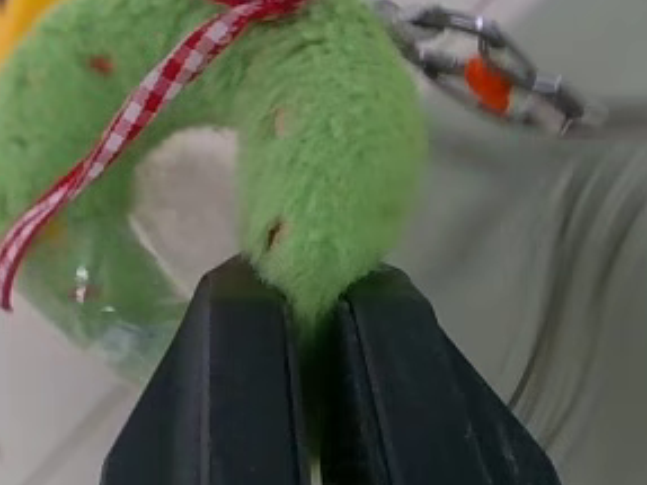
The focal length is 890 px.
Prompt: Depth of the green plush keychain at pixel x=269, y=120 from the viewer?
Response: 91mm

Prompt: Less than 300mm between the lens and the point at x=120, y=280?
Response: yes

Prompt: So is the point at x=294, y=21 further from the camera than 200mm, would you say?
Response: no

Prompt: For this image, determine the depth of the point at x=52, y=233.
Response: 112mm

